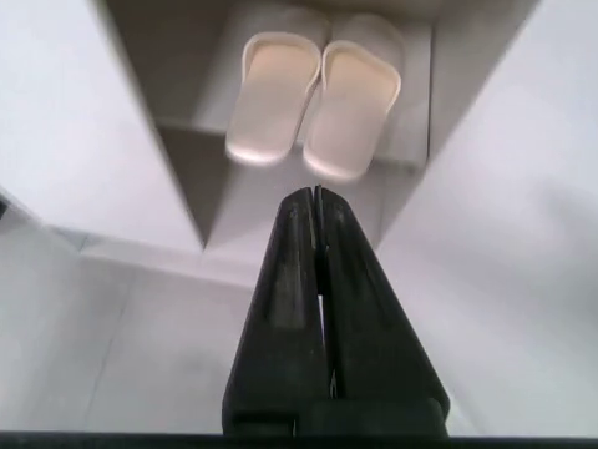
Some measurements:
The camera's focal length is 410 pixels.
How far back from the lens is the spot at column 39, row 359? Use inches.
31.7 in.

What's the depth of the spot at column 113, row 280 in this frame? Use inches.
34.5 in.

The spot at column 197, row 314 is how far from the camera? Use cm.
84.9 cm.

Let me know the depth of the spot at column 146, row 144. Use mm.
392 mm.

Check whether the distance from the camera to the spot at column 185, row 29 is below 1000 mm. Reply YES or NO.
YES.

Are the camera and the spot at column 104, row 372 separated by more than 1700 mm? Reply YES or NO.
NO.

